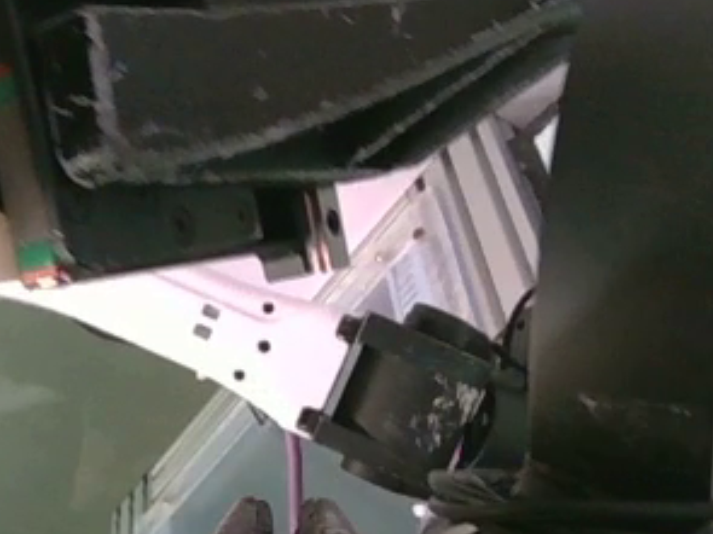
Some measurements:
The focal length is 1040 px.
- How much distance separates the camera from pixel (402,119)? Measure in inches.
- Roughly 7.8 inches from the viewpoint.
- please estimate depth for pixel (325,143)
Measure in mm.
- 194 millimeters or so.
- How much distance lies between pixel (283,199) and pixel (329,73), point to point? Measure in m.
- I get 0.055 meters.
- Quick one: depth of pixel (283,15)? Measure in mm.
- It's roughly 155 millimeters from the lens.
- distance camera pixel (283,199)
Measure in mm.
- Estimated at 210 millimeters.
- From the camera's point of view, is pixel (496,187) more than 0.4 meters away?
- Yes.
